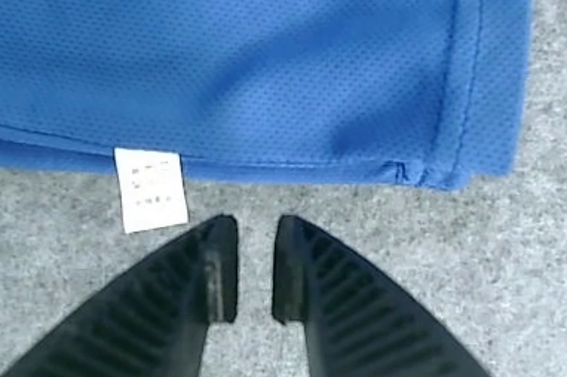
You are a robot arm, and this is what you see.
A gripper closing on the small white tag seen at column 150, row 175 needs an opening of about 0.015m.
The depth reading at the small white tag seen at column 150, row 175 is 0.164m.
